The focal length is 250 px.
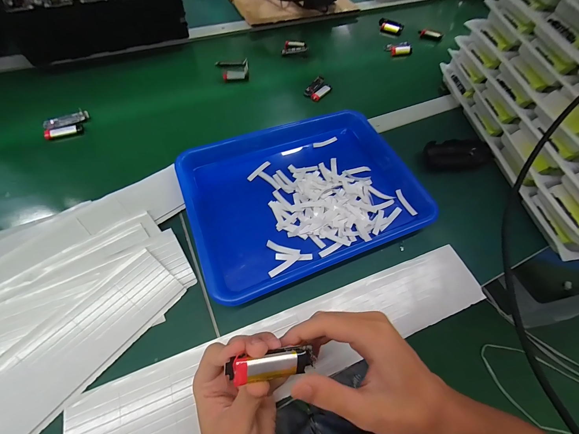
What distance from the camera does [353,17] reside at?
2.425 feet

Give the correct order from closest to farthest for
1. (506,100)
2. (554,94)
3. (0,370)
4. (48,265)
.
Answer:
(0,370) → (48,265) → (554,94) → (506,100)

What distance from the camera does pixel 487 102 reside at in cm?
45.4

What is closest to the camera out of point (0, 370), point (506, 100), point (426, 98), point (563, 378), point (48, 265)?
point (0, 370)

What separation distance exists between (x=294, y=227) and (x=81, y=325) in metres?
0.264

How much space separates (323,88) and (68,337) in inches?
22.69

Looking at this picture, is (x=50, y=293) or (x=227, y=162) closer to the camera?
(x=50, y=293)

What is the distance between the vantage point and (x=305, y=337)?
204 millimetres

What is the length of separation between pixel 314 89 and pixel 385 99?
0.957 feet

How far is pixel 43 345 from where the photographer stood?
9.88 inches

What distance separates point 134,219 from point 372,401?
1.087 ft

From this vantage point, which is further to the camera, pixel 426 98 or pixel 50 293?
pixel 426 98

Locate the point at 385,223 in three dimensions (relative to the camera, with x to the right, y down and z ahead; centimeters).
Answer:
(13.8, 0.9, 35.9)

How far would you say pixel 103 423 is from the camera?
0.788 feet

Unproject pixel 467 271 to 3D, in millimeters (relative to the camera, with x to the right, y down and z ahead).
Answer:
(243, 75, 341)

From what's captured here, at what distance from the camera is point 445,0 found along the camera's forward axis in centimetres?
91.6

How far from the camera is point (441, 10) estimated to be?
0.930 meters

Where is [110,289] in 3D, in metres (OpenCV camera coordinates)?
(-0.204, 0.082, 0.283)

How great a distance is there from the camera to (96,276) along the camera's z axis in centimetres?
28.7

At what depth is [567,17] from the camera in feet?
1.190

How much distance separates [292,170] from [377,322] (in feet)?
0.888

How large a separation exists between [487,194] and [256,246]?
0.429 metres

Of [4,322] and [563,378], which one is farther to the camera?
[563,378]
